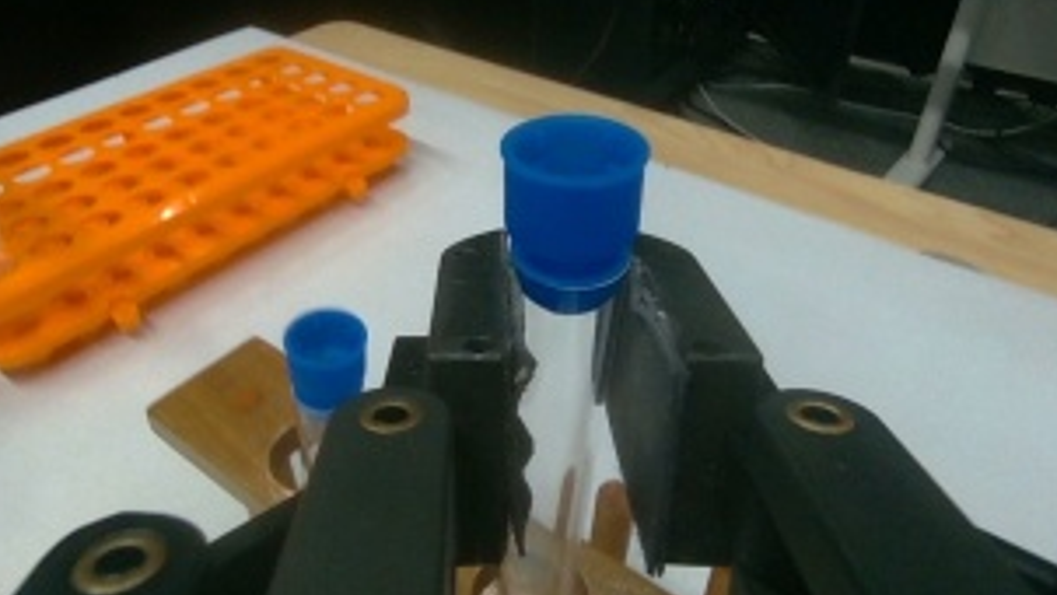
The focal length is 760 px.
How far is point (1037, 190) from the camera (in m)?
1.557
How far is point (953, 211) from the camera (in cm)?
43.6
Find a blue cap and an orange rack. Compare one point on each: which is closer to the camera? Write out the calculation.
Blue cap: pixel (323, 334), depth ≈ 15.2 cm
Orange rack: pixel (169, 180), depth ≈ 35.3 cm
Compare the depths: 15.2 < 35.3
Closer: blue cap
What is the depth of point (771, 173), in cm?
47.3
